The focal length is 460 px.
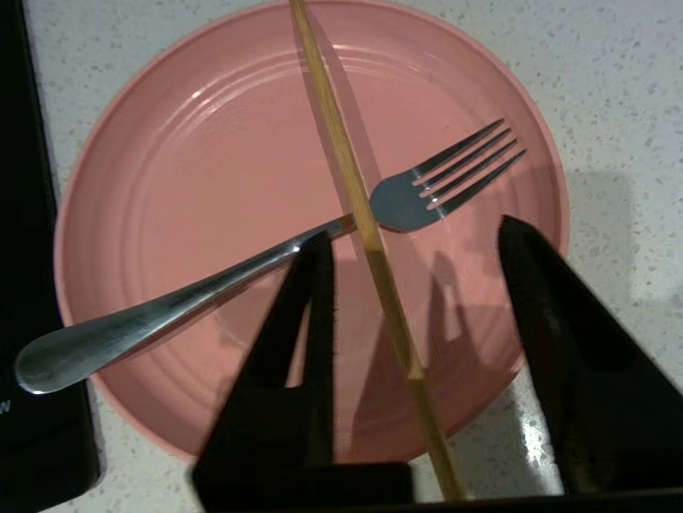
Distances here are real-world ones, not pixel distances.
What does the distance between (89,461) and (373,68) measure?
0.203 meters

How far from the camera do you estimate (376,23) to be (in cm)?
21.1

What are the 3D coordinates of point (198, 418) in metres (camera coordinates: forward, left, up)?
(0.174, 0.052, -0.060)

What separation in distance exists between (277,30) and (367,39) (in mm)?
41

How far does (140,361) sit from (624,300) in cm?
19.2

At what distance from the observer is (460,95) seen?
201 mm

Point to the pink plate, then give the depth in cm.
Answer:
(214,178), 21.2 cm

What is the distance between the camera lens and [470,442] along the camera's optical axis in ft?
0.559

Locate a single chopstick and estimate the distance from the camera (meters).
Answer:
(336, 135), 0.200 meters

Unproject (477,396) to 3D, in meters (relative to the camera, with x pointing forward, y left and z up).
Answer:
(0.158, -0.048, -0.050)

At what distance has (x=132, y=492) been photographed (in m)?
0.185

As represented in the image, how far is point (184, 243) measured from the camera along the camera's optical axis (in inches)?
8.08

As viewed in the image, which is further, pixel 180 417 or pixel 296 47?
pixel 296 47

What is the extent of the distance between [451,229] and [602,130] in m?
0.087

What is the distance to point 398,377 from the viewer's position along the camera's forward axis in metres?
0.177

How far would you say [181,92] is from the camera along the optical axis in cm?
21.1

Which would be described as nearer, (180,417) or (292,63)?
(180,417)

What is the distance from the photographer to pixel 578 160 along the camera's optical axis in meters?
0.196

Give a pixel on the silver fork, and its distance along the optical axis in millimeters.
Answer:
(400,203), 195 millimeters

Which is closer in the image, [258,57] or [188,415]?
[188,415]
